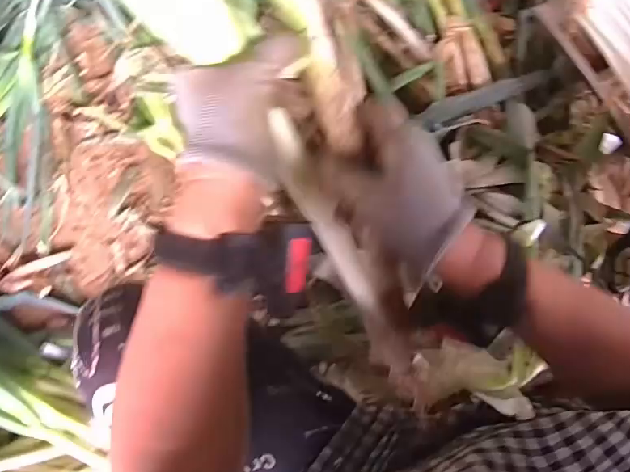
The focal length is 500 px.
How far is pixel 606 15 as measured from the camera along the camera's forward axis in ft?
2.007

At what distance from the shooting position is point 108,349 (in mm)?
327

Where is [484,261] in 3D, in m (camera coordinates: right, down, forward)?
(0.114, 0.017, 0.320)

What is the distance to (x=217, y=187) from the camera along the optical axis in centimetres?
28.2

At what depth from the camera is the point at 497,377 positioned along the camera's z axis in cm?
44.2

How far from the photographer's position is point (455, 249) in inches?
12.60

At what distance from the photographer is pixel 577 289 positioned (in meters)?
0.314

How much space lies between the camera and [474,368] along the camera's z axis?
453mm

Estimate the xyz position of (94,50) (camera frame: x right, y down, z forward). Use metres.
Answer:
(-0.471, -0.408, 0.951)

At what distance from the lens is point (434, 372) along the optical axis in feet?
1.502

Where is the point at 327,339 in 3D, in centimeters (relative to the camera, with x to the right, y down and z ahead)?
(1.7, 13.9, 65.8)

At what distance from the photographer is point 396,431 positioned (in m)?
0.417
